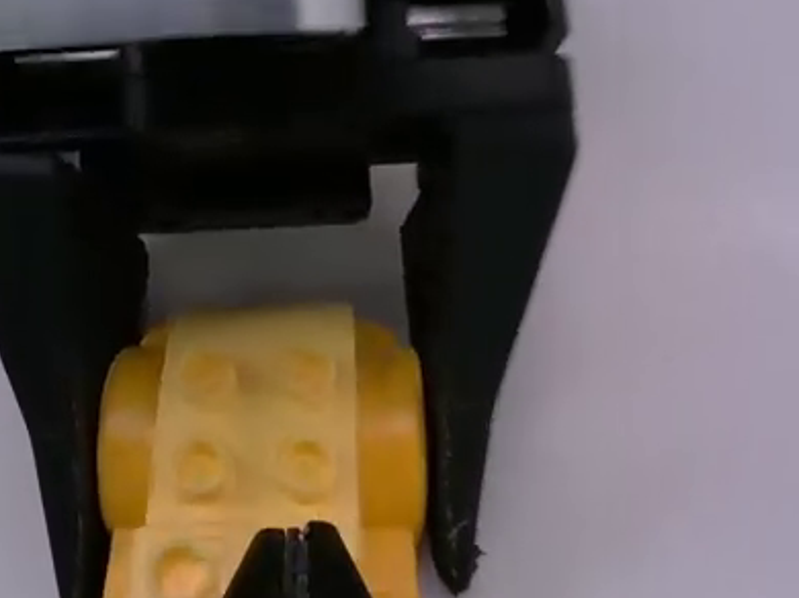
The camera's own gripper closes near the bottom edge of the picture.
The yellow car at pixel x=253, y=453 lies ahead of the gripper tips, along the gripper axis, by 3.0 centimeters.
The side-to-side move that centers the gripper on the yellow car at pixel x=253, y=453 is 0.7 centimeters to the left.
